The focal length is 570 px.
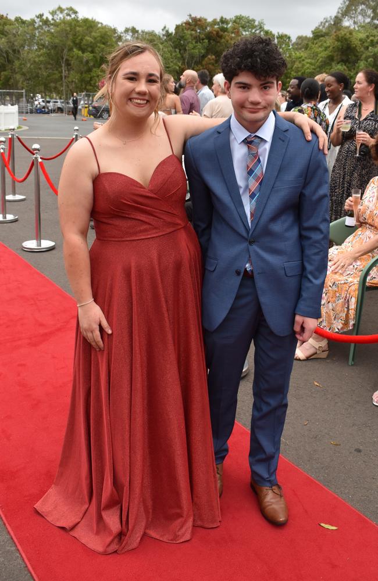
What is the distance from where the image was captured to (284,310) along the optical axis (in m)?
2.62

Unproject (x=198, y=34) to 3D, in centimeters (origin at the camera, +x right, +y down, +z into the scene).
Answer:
(100, -2680, 5966)

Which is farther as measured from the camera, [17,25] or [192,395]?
[17,25]

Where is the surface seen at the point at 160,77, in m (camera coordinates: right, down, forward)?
(-0.13, -0.94, 2.52)

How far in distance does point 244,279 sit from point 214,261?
0.16 m

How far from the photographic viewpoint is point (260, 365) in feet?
9.18

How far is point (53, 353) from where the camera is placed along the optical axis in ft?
15.5

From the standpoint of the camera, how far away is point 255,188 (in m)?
2.53

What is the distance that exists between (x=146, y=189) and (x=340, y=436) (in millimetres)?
2188

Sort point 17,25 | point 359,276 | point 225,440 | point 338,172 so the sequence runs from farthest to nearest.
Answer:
point 17,25 → point 338,172 → point 359,276 → point 225,440

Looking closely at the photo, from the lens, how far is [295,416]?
13.0ft

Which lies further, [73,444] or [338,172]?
[338,172]

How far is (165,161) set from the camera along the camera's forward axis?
8.43 ft

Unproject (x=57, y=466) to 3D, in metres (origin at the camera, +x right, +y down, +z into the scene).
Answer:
(-0.76, 1.02, 3.31)

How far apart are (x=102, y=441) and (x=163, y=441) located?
30 centimetres

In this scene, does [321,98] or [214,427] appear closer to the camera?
[214,427]

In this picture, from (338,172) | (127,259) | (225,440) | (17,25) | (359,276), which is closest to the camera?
(127,259)

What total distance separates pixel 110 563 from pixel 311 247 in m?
1.69

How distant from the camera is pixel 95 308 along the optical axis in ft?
8.61

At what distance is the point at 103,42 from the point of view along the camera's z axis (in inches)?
2188

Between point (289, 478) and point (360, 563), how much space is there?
2.26 feet

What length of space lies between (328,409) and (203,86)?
27.5 ft

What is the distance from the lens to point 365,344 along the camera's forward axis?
16.8 ft
